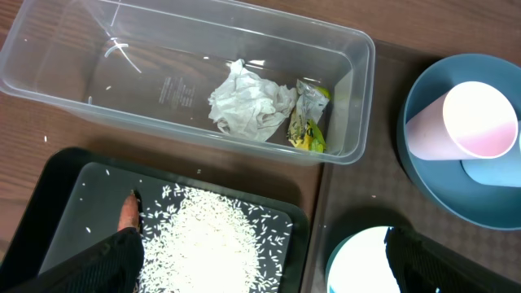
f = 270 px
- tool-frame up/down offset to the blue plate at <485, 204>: 12.7 centimetres down
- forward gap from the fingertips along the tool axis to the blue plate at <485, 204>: 18.0 centimetres
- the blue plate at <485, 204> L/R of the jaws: Right
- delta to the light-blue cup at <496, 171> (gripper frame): 25.2 centimetres to the right; 7.5 centimetres down; 17.1 centimetres forward
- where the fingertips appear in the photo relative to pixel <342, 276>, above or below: Above
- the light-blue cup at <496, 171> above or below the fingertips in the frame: Above
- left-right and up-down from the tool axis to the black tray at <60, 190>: 21.5 centimetres to the left; 9.2 centimetres down
